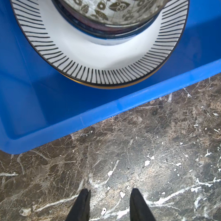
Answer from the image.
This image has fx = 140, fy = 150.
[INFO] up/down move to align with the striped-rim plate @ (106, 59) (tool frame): Up by 7.4cm
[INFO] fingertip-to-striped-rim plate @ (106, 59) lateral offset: Left by 0.2cm
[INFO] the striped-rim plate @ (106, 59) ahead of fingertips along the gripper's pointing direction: 13.3cm
